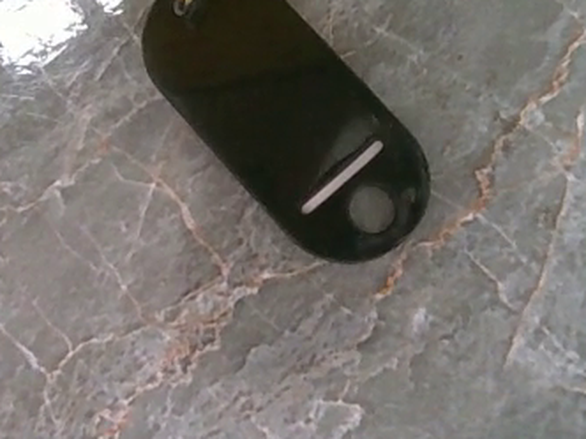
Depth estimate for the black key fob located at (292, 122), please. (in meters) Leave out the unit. 0.097
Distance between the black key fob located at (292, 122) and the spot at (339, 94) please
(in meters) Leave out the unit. 0.008
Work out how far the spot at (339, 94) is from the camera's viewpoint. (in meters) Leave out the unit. 0.098
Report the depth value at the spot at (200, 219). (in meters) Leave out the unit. 0.099
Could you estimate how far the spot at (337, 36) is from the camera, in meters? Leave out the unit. 0.102
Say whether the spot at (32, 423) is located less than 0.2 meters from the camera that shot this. yep
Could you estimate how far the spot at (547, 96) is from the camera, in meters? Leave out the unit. 0.102
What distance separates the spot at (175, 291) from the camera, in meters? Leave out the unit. 0.098
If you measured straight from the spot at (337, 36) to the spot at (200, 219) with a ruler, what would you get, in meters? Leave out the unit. 0.034
